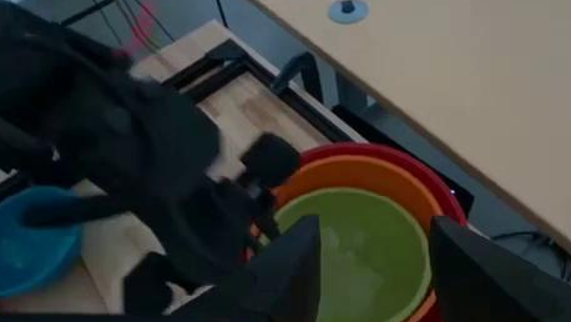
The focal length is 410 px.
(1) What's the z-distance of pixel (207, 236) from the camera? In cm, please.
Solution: 27.0 centimetres
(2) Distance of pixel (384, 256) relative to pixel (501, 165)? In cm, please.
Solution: 21.9 centimetres
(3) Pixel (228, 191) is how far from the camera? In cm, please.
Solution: 31.8 centimetres
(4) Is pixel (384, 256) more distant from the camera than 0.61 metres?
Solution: Nope
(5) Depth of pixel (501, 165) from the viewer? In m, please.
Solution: 0.523 metres
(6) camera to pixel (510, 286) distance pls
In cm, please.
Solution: 6.2 centimetres
